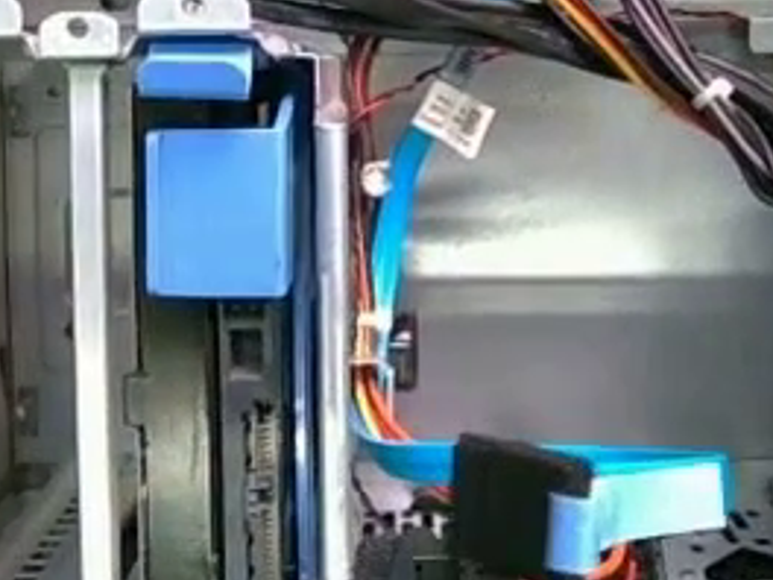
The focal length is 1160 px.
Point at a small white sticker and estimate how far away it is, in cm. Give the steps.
Pixel: (455, 115)
Edge pixels: (422, 102), (485, 134)
Span in pixels = √((485 − 422)² + (134 − 102)²) = 71 px
Physical span ≈ 1.7 cm
Distance = focal length × physical span ÷ span in pixels = 1160 × 1.7 ÷ 71 = 27.8 cm
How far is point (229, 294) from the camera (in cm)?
18.0
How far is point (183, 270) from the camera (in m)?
0.179
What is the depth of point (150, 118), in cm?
18.0
